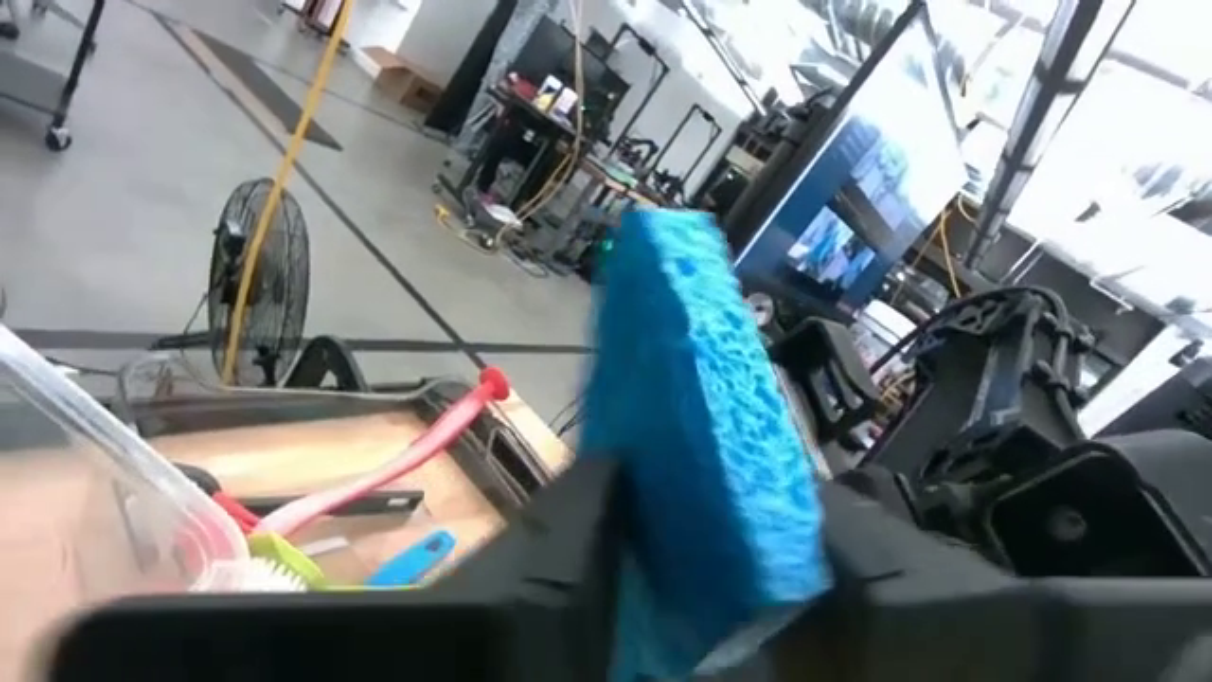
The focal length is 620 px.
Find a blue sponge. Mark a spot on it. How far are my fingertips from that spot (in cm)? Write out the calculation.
Where the fingertips would meet: pixel (667, 454), depth: about 11.0 cm
Blue sponge: pixel (688, 415), depth: about 8.2 cm
Ahead = object depth - fingertip depth = 8.2 - 11.0 = -2.8 cm
Right of the fingertips: about 0.0 cm
Down from the fingertips: about -1.0 cm
Straight-line distance = sqrt(ahead^2 + right^2 + down^2) = sqrt((-2.8)^2 + 0.0^2 + (-1.0)^2) = 3.0 cm
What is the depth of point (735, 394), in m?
0.081
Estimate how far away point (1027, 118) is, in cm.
299.6
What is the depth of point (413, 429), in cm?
58.2
